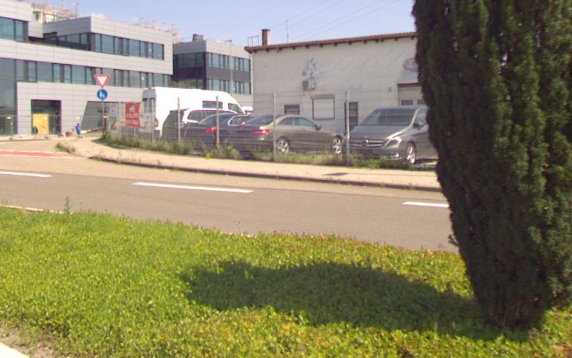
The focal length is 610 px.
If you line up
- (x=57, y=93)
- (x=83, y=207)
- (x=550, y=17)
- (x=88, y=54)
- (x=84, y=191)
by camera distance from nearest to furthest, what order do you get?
(x=550, y=17) < (x=83, y=207) < (x=84, y=191) < (x=57, y=93) < (x=88, y=54)

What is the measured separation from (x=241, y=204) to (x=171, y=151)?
11.5 meters

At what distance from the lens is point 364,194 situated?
37.7 feet

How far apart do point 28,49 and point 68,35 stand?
11499 mm

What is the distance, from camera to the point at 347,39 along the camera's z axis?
37.2 m

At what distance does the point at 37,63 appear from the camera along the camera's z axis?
66.2m

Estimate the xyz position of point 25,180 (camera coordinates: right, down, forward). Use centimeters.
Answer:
(-642, 6, 1448)

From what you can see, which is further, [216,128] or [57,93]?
[57,93]

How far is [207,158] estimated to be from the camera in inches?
732

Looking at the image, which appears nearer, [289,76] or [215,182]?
[215,182]

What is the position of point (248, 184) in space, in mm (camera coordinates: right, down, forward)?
(-836, 108, 13513)

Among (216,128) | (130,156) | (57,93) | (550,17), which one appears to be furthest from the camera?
(57,93)

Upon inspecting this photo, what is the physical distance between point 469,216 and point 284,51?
3194 centimetres

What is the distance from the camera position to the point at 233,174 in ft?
48.7

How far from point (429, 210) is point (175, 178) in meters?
7.38

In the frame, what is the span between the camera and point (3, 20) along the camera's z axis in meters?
61.6

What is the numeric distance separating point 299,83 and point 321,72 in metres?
1.64

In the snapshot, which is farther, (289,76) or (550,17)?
(289,76)

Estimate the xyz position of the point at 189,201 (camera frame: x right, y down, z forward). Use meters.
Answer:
(-1.72, 0.38, 10.71)

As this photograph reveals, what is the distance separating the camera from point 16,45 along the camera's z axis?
209ft

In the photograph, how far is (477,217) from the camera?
28.9 ft

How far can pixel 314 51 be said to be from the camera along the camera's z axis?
38692 millimetres

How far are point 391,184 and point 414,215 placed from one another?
3.48 m
